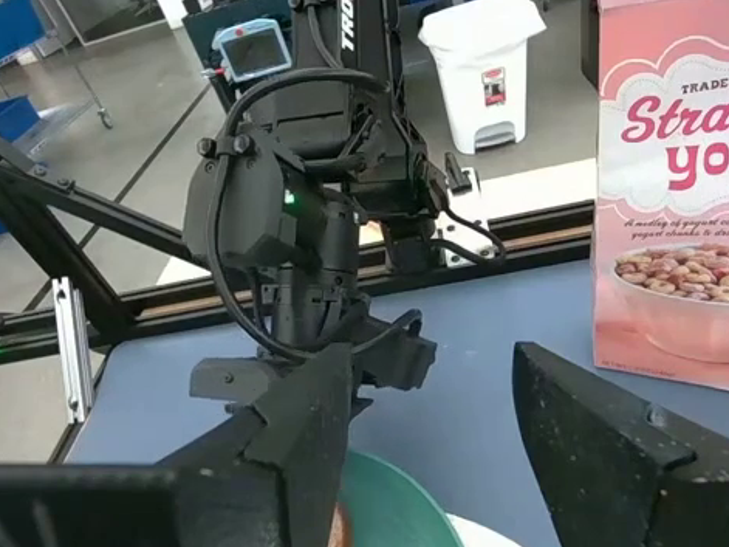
**Which of these is closer to the viewer: the surface at x=421, y=372 or the surface at x=496, y=213? Tell me briefly.**
The surface at x=421, y=372.

**Is the surface at x=500, y=253 or is the surface at x=178, y=196 the farther one from the camera? Tell me briefly.**
The surface at x=178, y=196, I'd say.

**Need the camera-distance difference: the surface at x=155, y=172 minus the surface at x=339, y=312. Measure in mm. Answer in a sentence.**
The surface at x=155, y=172 sits 2861 mm further back.

**From the camera, how far is the surface at x=527, y=217? Measure in mm. Answer in a sentence.**
I'd estimate 533 mm.

**Judging from the image, how far is the surface at x=339, y=312 from the surface at x=496, y=213? Measure in mm. Tell me briefly.**
Just about 319 mm.

**Work out how far the surface at x=500, y=253 is from the surface at x=421, y=372. Measure in mm. Tell me briefly.**
Around 222 mm, point to point.

